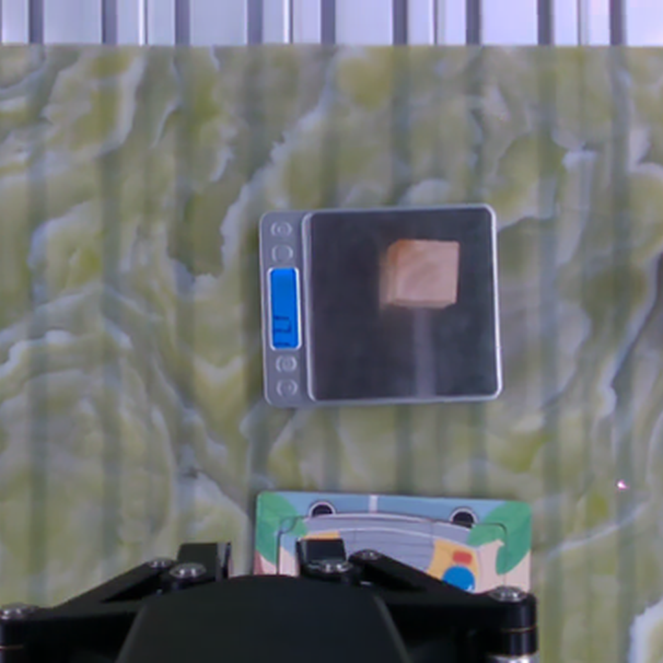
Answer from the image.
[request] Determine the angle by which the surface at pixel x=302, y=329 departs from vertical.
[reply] Roughly 82 degrees.
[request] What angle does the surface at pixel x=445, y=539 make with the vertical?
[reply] Roughly 88 degrees.
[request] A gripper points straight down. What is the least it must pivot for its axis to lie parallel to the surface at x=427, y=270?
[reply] Roughly 84 degrees.
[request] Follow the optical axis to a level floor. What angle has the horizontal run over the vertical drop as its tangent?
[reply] Roughly 6 degrees.
